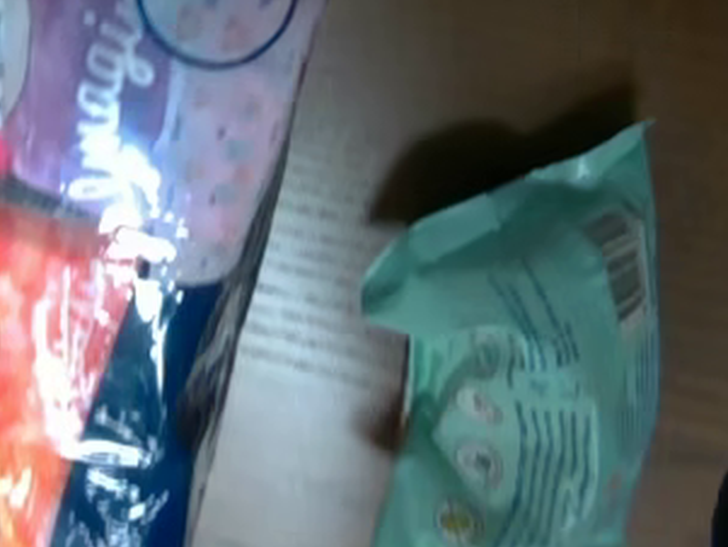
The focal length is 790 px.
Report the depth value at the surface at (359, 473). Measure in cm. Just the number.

24.8

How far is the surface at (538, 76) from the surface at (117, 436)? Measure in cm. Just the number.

12.9

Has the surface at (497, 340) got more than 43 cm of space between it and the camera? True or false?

False.

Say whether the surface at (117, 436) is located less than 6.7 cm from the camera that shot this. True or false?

False.

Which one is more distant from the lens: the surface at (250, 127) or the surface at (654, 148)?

surface at (654, 148)

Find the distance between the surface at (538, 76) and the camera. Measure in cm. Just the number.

19.7

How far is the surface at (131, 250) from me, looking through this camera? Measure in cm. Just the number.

14.1

